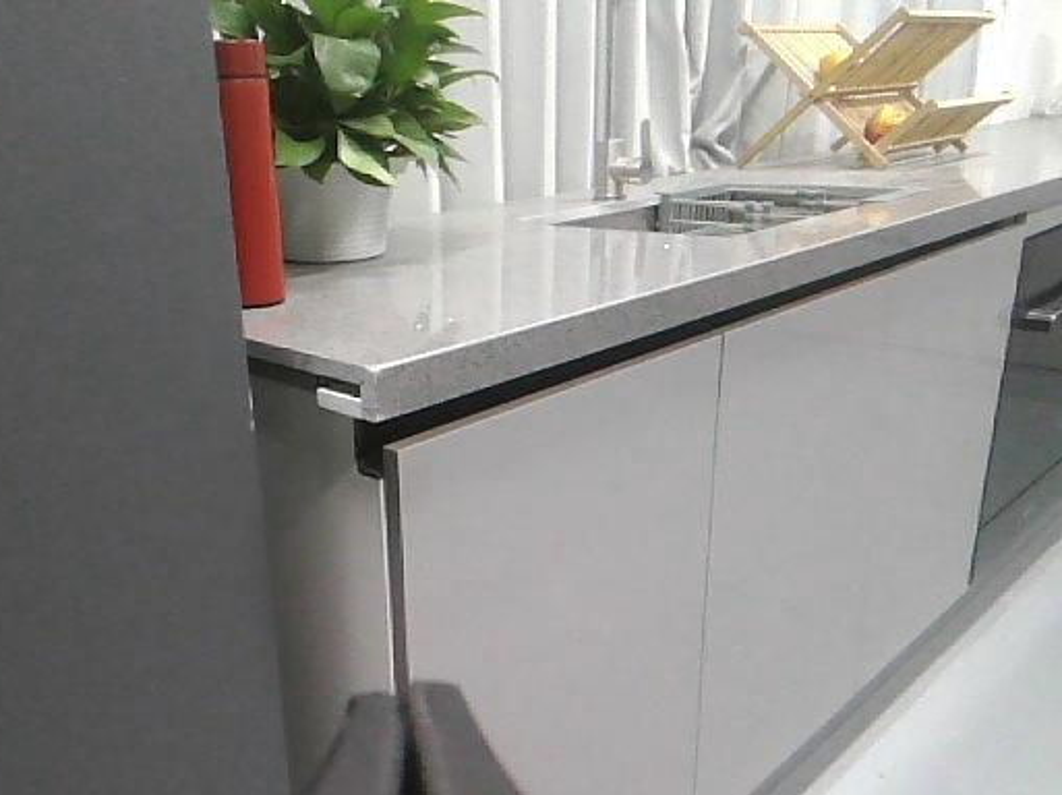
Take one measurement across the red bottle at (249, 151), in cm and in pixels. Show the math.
Actual size ≈ 22.7 cm
Edges: (239, 40), (263, 304)
Size in the image = √((263 − 239)² + (304 − 40)²) = 265 px
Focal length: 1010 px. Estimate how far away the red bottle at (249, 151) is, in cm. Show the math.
Distance = focal length × actual size / size in the image = 1010 × 22.7 / 265 = 86.5 cm
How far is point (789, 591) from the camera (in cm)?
133.4
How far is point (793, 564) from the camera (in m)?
1.324
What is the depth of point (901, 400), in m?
1.444
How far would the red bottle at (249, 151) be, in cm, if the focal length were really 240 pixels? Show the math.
Distance = focal length × actual size / size in the image = 240 × 22.7 / 265 = 20.6 cm
